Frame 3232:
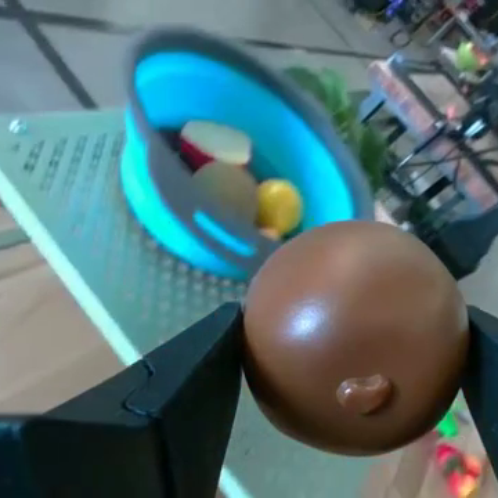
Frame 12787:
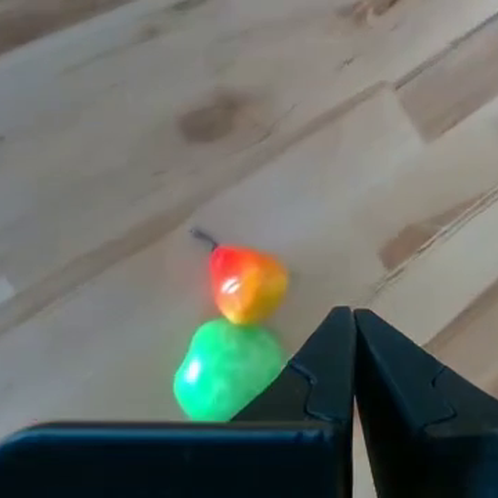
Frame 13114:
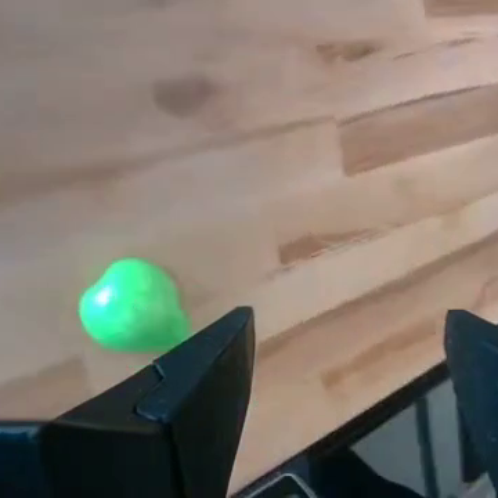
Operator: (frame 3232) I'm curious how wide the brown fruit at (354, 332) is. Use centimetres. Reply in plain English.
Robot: The brown fruit at (354, 332): about 4.5 cm.
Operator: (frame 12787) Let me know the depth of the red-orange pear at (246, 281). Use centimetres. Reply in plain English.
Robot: 18.2 cm.
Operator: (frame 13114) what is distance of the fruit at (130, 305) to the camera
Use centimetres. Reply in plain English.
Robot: Somewhere near 22.2 cm.
